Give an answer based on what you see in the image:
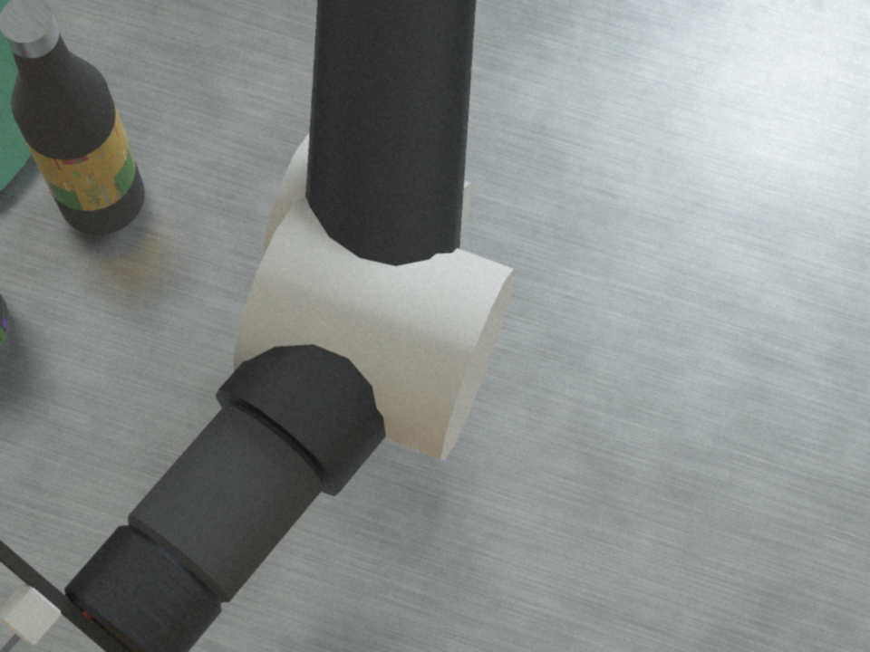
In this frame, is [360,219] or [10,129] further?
[10,129]

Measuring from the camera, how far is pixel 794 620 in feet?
3.405

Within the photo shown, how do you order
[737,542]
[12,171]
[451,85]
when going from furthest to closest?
[12,171], [737,542], [451,85]

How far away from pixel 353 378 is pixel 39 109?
0.374 meters

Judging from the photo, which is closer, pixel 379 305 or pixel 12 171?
pixel 379 305

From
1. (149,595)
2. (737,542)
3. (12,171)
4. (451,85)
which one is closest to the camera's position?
(149,595)

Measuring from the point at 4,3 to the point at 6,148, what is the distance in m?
0.117

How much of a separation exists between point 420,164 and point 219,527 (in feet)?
0.578

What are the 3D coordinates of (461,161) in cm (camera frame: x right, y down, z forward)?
(1.2, -7.3, 73.3)

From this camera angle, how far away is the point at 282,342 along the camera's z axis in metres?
0.708

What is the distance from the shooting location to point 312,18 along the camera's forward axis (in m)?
1.190

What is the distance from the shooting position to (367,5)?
27.75 inches

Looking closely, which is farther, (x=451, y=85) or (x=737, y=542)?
(x=737, y=542)

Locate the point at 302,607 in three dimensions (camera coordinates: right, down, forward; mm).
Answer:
(-84, 177, 1039)

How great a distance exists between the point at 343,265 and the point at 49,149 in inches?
14.57

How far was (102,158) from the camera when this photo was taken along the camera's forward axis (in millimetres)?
1037

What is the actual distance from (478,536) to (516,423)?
80 mm

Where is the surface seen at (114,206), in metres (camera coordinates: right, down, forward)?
(-0.213, -0.079, 1.098)

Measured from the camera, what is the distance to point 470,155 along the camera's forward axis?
1.152 meters

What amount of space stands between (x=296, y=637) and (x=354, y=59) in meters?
0.452

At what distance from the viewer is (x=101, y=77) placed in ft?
3.316

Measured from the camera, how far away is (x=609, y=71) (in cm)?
117.6

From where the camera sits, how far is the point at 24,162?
1131 millimetres
